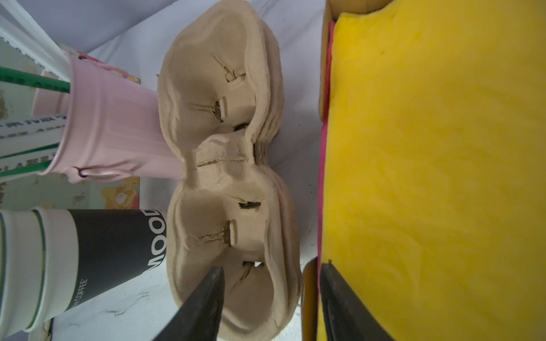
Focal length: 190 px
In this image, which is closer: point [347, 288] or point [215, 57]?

Point [347, 288].

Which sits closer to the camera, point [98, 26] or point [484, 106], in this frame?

Point [484, 106].

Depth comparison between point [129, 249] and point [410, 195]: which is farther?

Point [129, 249].

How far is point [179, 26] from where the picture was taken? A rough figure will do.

Approx. 27 cm.

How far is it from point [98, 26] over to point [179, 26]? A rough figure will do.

Approx. 27 cm.

